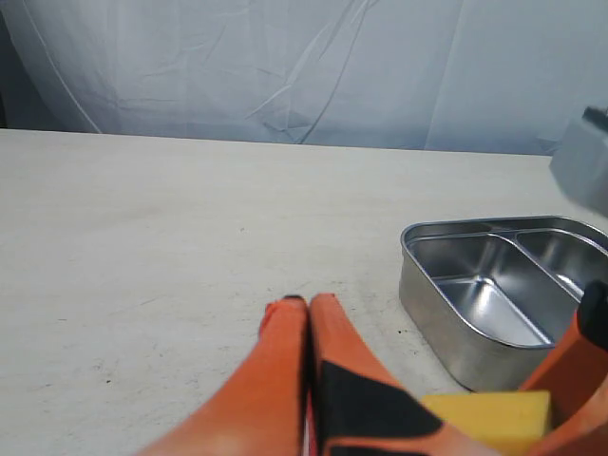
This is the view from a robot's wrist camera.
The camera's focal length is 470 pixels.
<question>Depth estimate for the spot at pixel (470, 277), please.</question>
<answer>45.7 cm.</answer>
<question>Depth estimate for the spot at pixel (182, 17), please.</question>
<answer>64.9 cm.</answer>
<question>Depth estimate for the spot at pixel (519, 274), please.</question>
<answer>42.8 cm.</answer>
<question>Depth estimate for the spot at pixel (591, 51), please.</question>
<answer>75.4 cm.</answer>
<question>Depth estimate for the spot at pixel (196, 142), please.</question>
<answer>67.4 cm.</answer>
<question>Depth estimate for the spot at pixel (332, 246), please.</question>
<answer>48.5 cm.</answer>
<question>Based on this photo, what's the distance between the spot at pixel (591, 51) and the spot at pixel (470, 277)?</question>
<answer>52.6 cm.</answer>
<question>How far away from the viewer does the spot at pixel (223, 420) sit?</question>
<answer>6.7 cm.</answer>
